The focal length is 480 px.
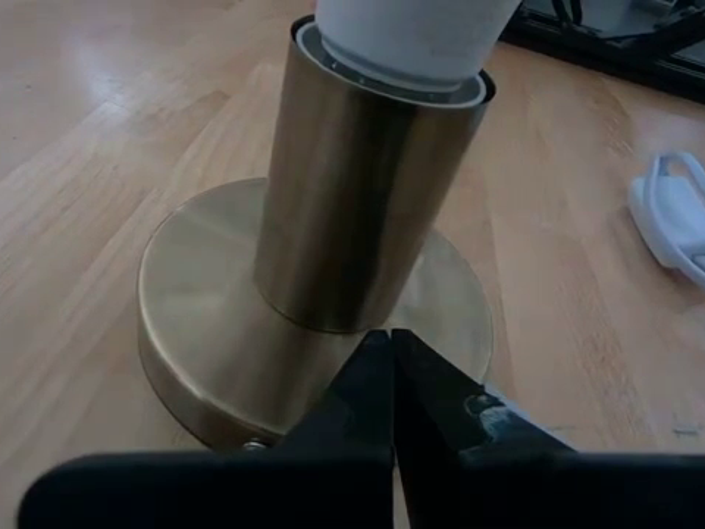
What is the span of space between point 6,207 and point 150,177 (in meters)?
0.045

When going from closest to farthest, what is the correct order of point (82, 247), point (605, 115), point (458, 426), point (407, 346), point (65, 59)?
point (458, 426)
point (407, 346)
point (82, 247)
point (65, 59)
point (605, 115)

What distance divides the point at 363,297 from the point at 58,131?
144mm

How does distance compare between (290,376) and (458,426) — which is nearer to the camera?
(458,426)

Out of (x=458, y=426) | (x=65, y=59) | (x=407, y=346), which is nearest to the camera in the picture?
(x=458, y=426)

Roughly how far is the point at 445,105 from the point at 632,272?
168mm

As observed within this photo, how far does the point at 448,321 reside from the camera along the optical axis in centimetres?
13.1

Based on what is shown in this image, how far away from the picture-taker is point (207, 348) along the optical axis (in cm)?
10.5

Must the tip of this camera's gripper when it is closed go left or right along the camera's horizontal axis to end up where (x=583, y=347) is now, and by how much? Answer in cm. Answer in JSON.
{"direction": "right", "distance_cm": 7.2}

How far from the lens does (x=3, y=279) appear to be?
0.413ft

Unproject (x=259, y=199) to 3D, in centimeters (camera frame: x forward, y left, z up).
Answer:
(14.5, 2.8, 2.0)

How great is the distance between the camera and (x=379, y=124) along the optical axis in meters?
0.079

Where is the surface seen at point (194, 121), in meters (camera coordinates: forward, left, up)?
(0.204, 0.068, 0.062)

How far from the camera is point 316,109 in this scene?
0.082 metres

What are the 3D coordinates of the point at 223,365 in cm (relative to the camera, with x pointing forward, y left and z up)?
(10.3, 2.8, -2.2)

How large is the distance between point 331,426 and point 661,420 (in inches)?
5.38

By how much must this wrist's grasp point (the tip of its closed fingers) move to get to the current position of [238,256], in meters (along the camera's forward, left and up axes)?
(0.017, 0.039, 0.022)

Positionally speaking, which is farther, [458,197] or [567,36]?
[567,36]

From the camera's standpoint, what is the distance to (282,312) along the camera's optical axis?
114 mm

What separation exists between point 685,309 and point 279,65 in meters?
0.231

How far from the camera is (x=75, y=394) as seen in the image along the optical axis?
10.9cm

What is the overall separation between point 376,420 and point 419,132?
4.7 cm

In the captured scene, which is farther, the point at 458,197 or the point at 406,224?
the point at 458,197

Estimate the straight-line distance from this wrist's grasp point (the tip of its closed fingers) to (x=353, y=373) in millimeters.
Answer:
30

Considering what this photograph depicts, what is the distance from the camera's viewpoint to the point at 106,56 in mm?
224

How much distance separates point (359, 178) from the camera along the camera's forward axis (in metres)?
0.086

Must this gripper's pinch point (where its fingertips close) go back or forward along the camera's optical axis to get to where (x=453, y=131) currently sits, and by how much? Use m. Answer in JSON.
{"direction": "back", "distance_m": 0.026}
